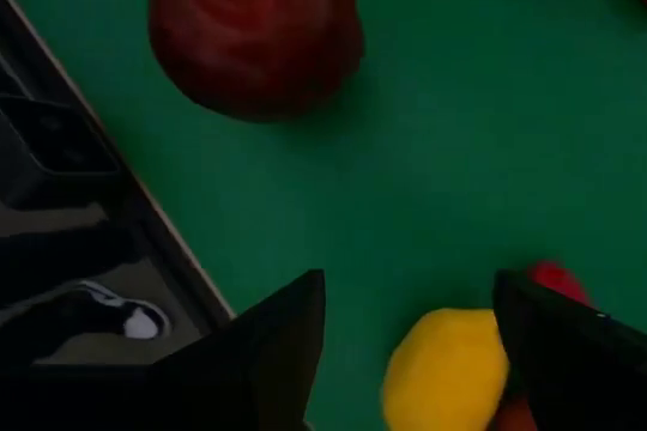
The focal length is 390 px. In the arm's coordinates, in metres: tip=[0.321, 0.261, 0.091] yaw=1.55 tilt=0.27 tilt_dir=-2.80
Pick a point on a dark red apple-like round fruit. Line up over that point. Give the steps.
Dark red apple-like round fruit: pixel (258, 55)
Spot straight below the gripper: (415, 233)
Offset right in the picture ≈ -0.049 m
Offset up in the picture ≈ 0.067 m
Picture right, in the arm's axes = (cos(yaw), sin(yaw)) = (cos(1.55), sin(1.55)) = (0.021, 1.000)
Picture up, in the arm's axes = (-sin(yaw), cos(yaw)) = (-1.000, 0.021)
Move = offset right * picture right + offset up * picture up = -0.049 * (0.021, 1.000) + 0.067 * (-1.000, 0.021) = (-0.068, -0.048) m
New position = tip + move = (0.321, 0.261) + (-0.068, -0.048) = (0.253, 0.213) m
Length of the move = sqrt((-0.068)^2 + (-0.048)^2) = 0.083 m
Lined up already (within 0.02 m)? 0.083 >= 0.02, so no
